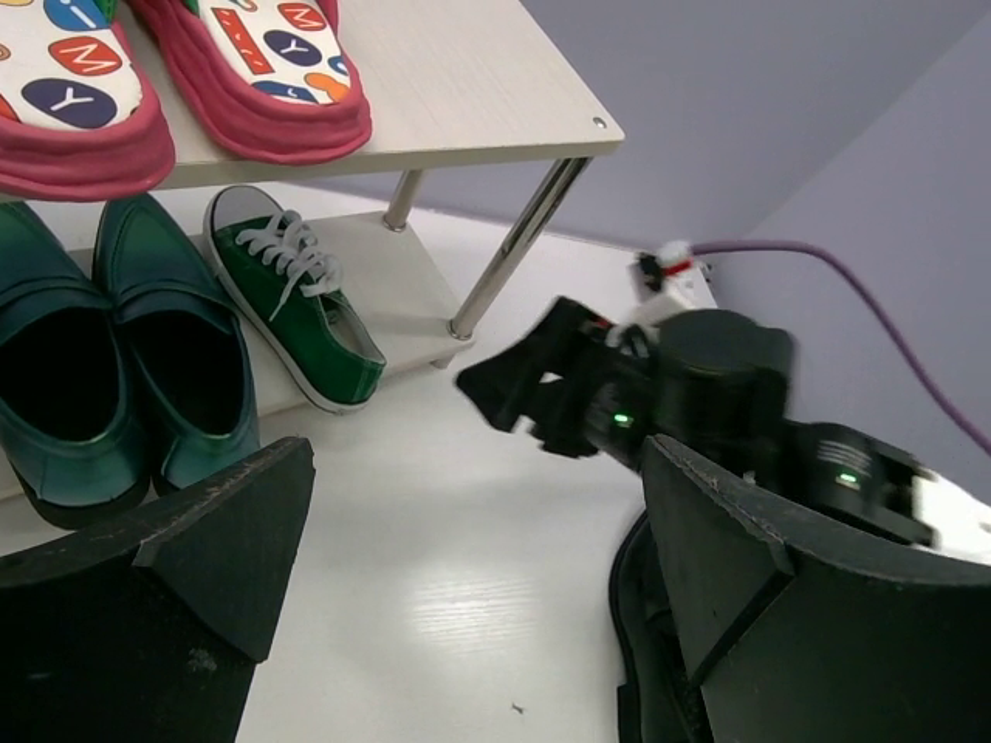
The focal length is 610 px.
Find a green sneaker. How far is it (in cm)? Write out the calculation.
Pixel: (273, 267)
Edge pixels: (256, 325), (338, 264)
Apparent size = sqrt((338 - 256)**2 + (325 - 264)**2) = 102 px
True size ~ 9.2 cm
Depth = focal length * true size / apparent size = 610 * 9.2 / 102 = 55.0 cm
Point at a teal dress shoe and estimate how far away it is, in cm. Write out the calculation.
Pixel: (177, 324)
Edge pixels: (128, 350), (236, 318)
Apparent size = sqrt((236 - 128)**2 + (350 - 318)**2) = 113 px
True size ~ 8.3 cm
Depth = focal length * true size / apparent size = 610 * 8.3 / 113 = 44.8 cm
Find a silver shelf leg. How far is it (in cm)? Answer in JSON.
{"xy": [545, 200], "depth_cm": 51.3}
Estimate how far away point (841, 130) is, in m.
0.873
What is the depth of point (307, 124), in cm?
26.7
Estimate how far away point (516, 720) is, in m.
0.545
